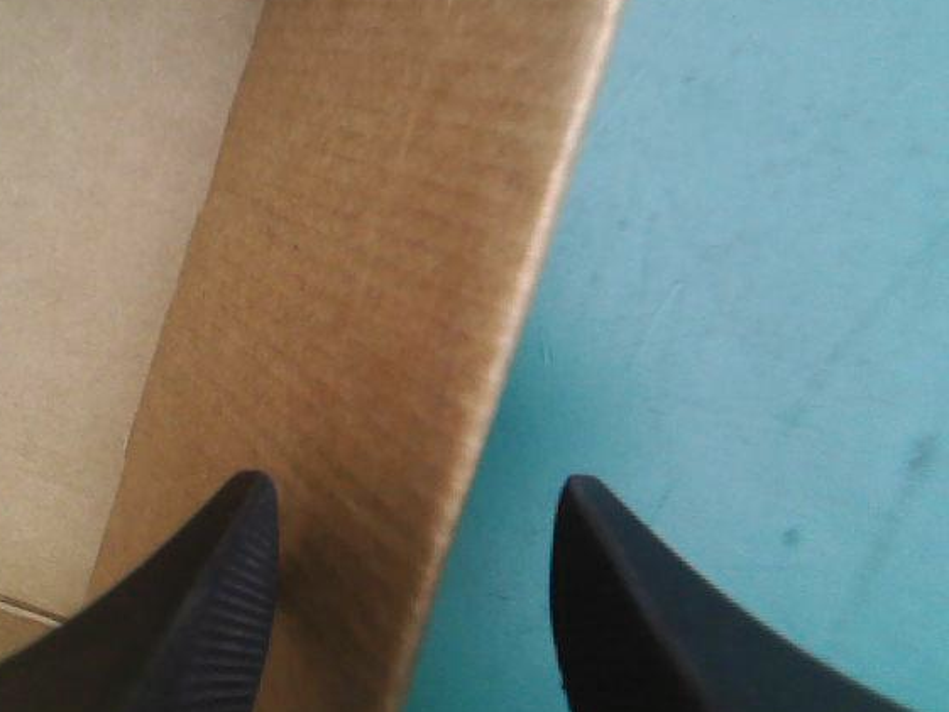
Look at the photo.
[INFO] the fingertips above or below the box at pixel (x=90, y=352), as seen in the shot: below
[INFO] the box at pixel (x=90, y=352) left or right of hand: left
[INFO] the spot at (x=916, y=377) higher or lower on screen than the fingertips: higher
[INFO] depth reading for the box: 21 centimetres
